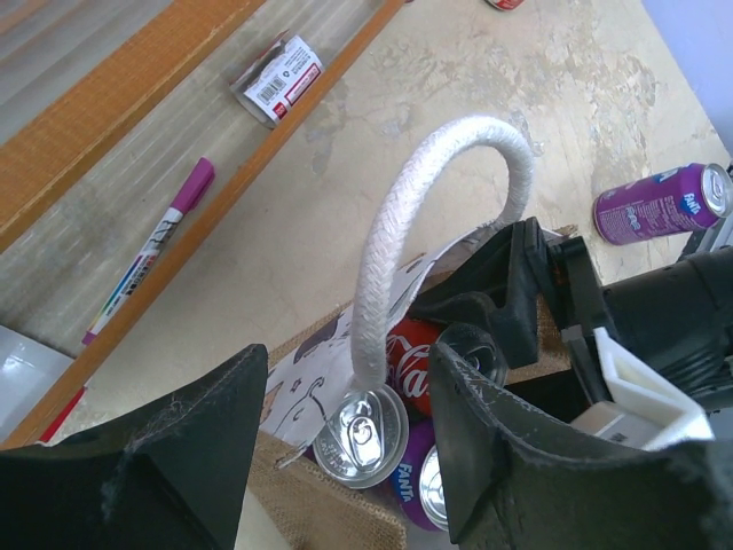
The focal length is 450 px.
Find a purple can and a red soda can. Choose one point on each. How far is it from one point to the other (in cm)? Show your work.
Purple can: at (683, 199), depth: about 41.5 cm
Red soda can: at (410, 338), depth: about 24.5 cm
Difference across the image: about 29.3 cm
Depth difference = 41.5 - 24.5 = 17.0 cm
Straight-line distance = sqrt(difference across the image^2 + depth difference^2) = sqrt(29.3^2 + 17.0^2) = 33.9 cm
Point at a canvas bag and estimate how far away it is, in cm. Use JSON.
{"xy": [337, 358], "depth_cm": 20.8}
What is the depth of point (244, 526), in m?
0.300
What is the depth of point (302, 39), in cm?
36.9
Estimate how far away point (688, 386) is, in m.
0.159
